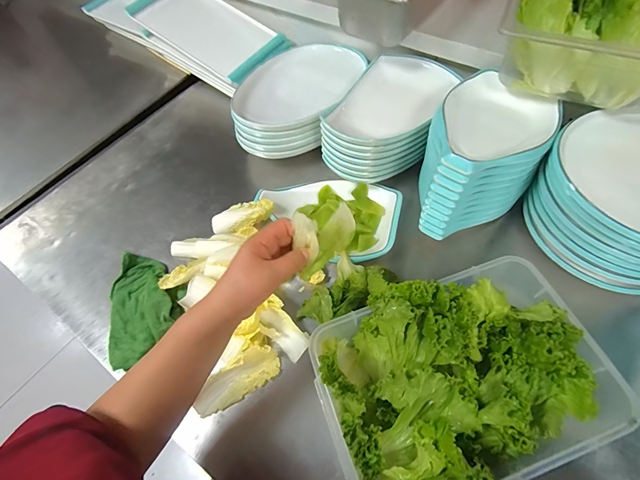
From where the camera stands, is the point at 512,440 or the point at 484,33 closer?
the point at 512,440

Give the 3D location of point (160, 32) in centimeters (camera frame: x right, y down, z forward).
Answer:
(-44.4, -57.7, 94.2)

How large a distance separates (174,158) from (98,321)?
1.279 feet

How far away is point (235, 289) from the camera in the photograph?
324 millimetres

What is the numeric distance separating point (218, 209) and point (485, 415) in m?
0.553

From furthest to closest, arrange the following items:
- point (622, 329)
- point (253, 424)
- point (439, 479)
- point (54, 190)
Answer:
point (54, 190) → point (622, 329) → point (253, 424) → point (439, 479)

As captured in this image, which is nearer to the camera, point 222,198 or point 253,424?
point 253,424

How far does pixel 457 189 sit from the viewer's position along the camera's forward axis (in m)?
0.474

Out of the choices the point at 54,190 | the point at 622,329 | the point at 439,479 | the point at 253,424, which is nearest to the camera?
the point at 439,479

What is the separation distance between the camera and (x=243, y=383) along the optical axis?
0.498 metres

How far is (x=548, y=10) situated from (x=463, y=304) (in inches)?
18.09

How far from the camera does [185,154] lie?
802mm

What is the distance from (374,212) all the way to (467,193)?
18.2 cm

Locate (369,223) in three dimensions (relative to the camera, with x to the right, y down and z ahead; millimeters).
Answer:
(91, -31, 618)

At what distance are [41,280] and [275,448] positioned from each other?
514 millimetres

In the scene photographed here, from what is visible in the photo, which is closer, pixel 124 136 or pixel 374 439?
pixel 374 439

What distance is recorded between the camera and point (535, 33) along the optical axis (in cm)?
49.0

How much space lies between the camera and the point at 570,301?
676mm

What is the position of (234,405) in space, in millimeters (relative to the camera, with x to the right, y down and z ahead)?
(-124, 239, 491)

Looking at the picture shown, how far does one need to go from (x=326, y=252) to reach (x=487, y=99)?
0.437 m

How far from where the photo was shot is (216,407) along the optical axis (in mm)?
484

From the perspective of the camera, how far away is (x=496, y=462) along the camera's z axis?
0.386m

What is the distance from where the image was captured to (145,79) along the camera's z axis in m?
1.061
